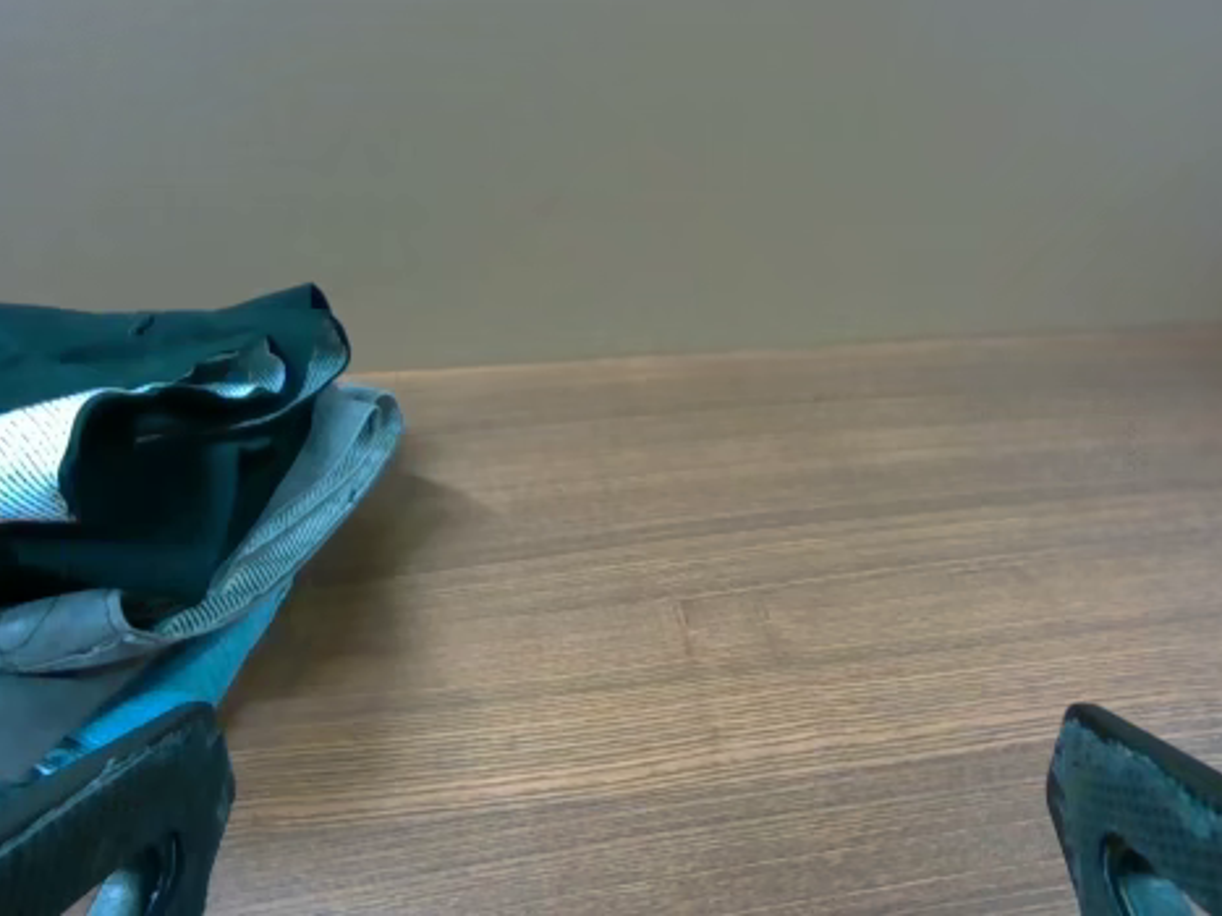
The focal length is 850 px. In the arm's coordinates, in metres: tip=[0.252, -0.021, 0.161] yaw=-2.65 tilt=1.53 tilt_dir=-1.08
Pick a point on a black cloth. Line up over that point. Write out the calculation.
Black cloth: pixel (179, 459)
Going straight down, the gripper lands: below the picture
Gap right in the picture ≈ -0.151 m
Gap up in the picture ≈ 0.169 m
Picture right, in the arm's axes = (cos(yaw), sin(yaw)) = (cos(-2.65), sin(-2.65)) = (-0.882, -0.472)
Picture up, in the arm's axes = (-sin(yaw), cos(yaw)) = (0.472, -0.882)
Move = gap right × picture right + gap up × picture up = -0.151 × (-0.882, -0.472) + 0.169 × (0.472, -0.882) = (0.213, -0.078) m
Target = tip + move = (0.252, -0.021) + (0.213, -0.078) = (0.465, -0.099) m
Distance to move = √(0.213² + (-0.078)²) = 0.227 m
Lined up before the move (within 0.02 m)? 0.227 ≥ 0.02, so no
